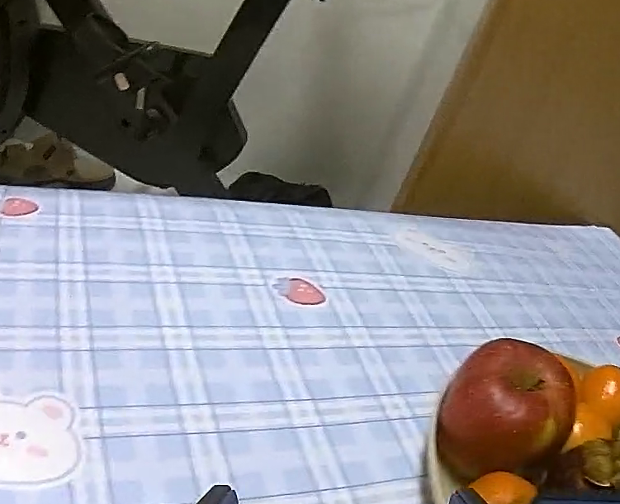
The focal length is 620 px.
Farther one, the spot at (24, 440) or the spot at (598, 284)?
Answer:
The more distant is the spot at (598, 284).
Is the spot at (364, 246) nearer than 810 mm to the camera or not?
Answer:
yes
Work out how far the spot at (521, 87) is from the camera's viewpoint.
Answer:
Somewhere near 565 mm.
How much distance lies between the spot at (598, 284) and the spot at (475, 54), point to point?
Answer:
They're about 245 mm apart.
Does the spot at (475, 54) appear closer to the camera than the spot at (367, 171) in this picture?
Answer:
yes
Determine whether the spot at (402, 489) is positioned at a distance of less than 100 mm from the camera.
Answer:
no
